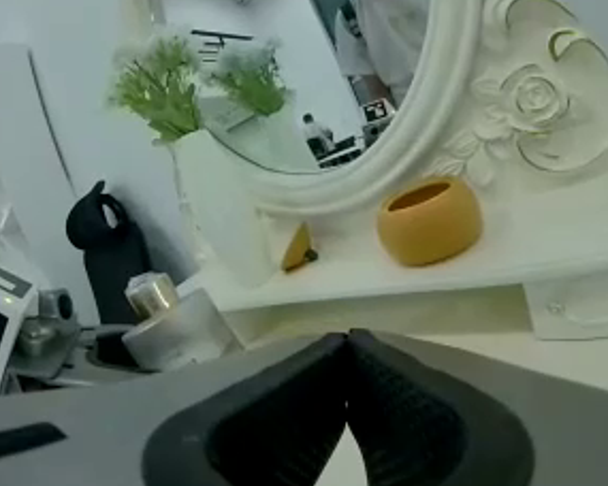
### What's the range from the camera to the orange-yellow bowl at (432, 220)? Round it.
25 cm

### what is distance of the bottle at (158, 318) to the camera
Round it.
20 cm

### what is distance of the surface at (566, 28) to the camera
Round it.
18 cm

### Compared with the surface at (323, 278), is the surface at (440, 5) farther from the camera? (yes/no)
no

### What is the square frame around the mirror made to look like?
The mirror's frame is curved rather than square, and it is white with a raised moulded edge.

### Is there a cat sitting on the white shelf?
No, there isn't.

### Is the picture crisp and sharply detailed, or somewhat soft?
The picture is somewhat soft, with fine details blurred.

